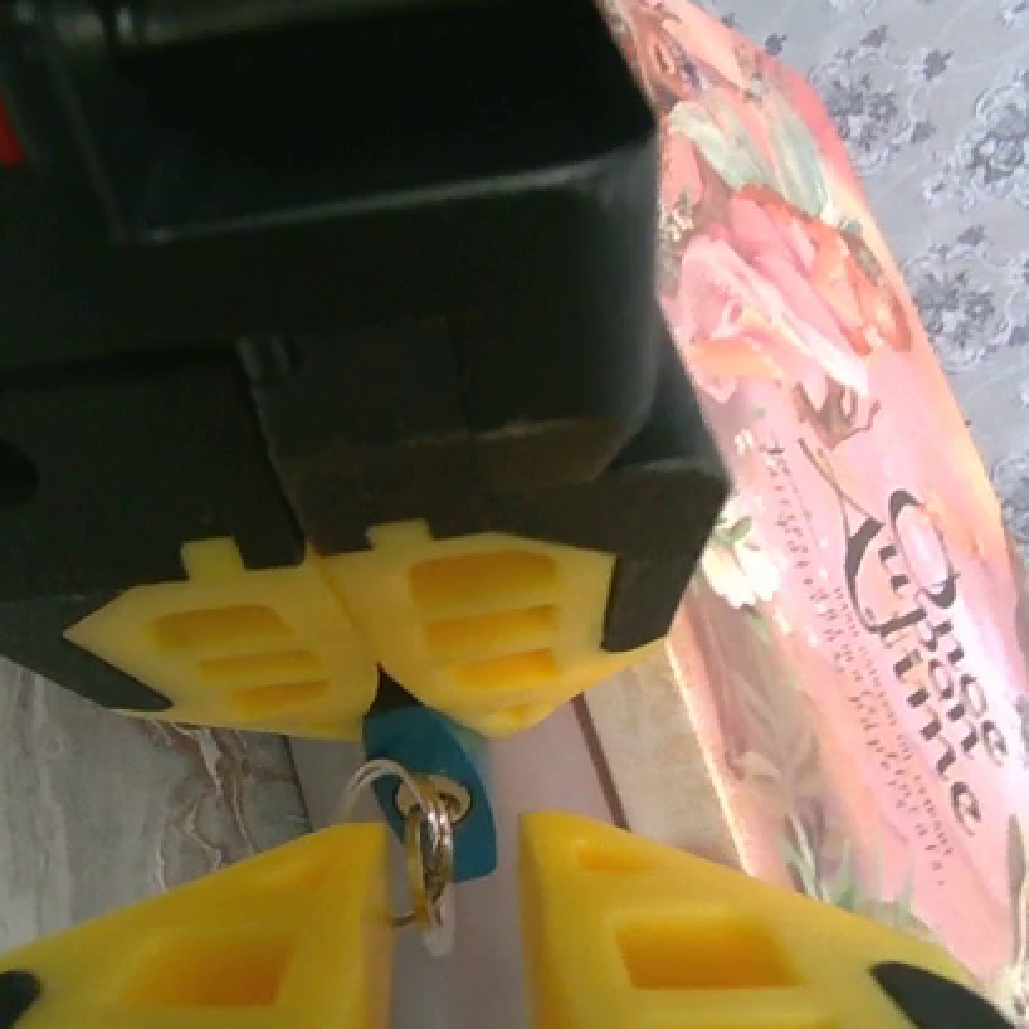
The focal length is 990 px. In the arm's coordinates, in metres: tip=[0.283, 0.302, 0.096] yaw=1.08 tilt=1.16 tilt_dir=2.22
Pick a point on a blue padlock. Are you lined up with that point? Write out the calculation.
Blue padlock: at (446, 773)
Spot straight below the gripper: (401, 875)
Offset right in the image ≈ 0.004 m
Offset up in the image ≈ 0.010 m
Image right, in the arm's axes = (cos(yaw), sin(yaw)) = (cos(1.08), sin(1.08)) = (0.471, 0.882)
Image up, in the arm's axes = (-sin(yaw), cos(yaw)) = (-0.882, 0.471)
Move = offset right · image right + offset up · image up = 0.004 · (0.471, 0.882) + 0.010 · (-0.882, 0.471) = (-0.007, 0.008) m
New position = tip + move = (0.283, 0.302) + (-0.007, 0.008) = (0.276, 0.310) m
Distance to move = √((-0.007)² + 0.008²) = 0.011 m
Lined up (within 0.02 m)? 0.011 < 0.02, so yes
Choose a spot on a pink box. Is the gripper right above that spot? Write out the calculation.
Pink box: at (844, 466)
Spot straight below the gripper: (401, 875)
Offset right in the image ≈ 0.098 m
Offset up in the image ≈ 0.082 m
Image right, in the arm's axes = (cos(yaw), sin(yaw)) = (cos(1.08), sin(1.08)) = (0.471, 0.882)
Image up, in the arm's axes = (-sin(yaw), cos(yaw)) = (-0.882, 0.471)
Move = offset right · image right + offset up · image up = 0.098 · (0.471, 0.882) + 0.082 · (-0.882, 0.471) = (-0.026, 0.125) m
New position = tip + move = (0.283, 0.302) + (-0.026, 0.125) = (0.257, 0.427) m
Distance to move = √((-0.026)² + 0.125²) = 0.128 m
Lined up (within 0.02 m)? 0.128 ≥ 0.02, so no
